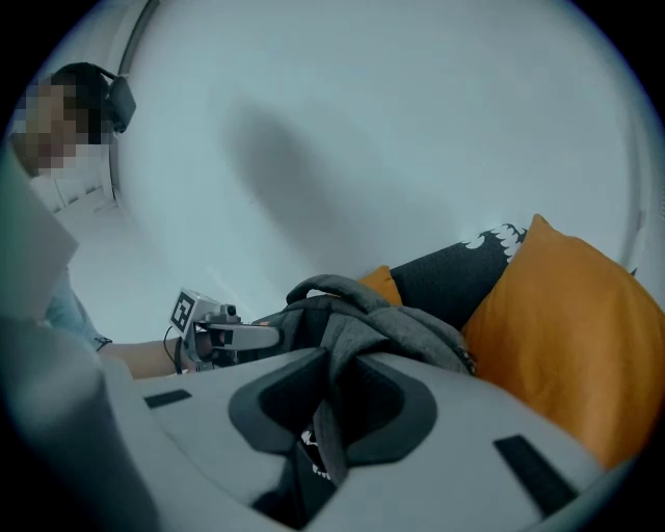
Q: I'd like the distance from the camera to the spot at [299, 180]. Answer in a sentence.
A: Measured from the camera, the spot at [299, 180] is 0.359 m away.
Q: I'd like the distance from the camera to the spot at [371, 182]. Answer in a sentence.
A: Measured from the camera, the spot at [371, 182] is 0.321 m away.
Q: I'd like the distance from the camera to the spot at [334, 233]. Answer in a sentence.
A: Measured from the camera, the spot at [334, 233] is 0.414 m away.
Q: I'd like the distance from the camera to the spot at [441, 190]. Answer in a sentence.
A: Measured from the camera, the spot at [441, 190] is 0.287 m away.
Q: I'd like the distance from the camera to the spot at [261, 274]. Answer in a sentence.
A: Measured from the camera, the spot at [261, 274] is 0.591 m away.
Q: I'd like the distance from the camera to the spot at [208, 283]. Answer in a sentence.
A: Measured from the camera, the spot at [208, 283] is 0.793 m away.
